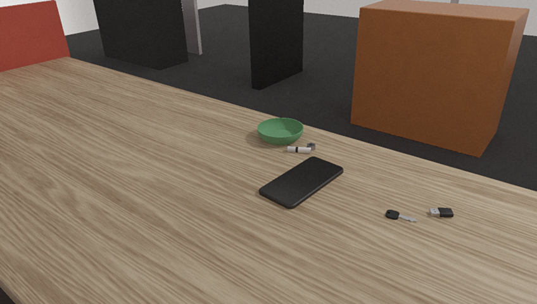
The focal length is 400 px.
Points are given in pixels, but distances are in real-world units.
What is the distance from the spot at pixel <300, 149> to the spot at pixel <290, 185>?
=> Approximately 0.12 m.
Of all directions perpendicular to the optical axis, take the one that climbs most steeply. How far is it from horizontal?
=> Approximately 61 degrees.
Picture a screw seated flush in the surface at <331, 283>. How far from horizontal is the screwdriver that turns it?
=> Approximately 90 degrees.
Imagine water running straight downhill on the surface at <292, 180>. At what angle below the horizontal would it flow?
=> Approximately 0 degrees.
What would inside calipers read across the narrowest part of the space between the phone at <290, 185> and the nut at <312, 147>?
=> Approximately 0.03 m.
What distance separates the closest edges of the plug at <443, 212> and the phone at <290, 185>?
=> Approximately 0.15 m.
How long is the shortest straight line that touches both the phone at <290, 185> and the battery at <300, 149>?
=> Approximately 0.02 m.
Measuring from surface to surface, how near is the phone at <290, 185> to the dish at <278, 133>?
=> Approximately 0.06 m.
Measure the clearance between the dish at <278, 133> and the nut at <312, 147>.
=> Approximately 0.02 m.
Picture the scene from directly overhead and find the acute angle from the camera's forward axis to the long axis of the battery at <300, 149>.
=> Approximately 79 degrees.
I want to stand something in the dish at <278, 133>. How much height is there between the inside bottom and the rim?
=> Approximately 0.02 m.
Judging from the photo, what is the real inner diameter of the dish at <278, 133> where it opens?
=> Approximately 0.09 m.
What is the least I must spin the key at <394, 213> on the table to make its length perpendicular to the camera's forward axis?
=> Approximately 29 degrees.
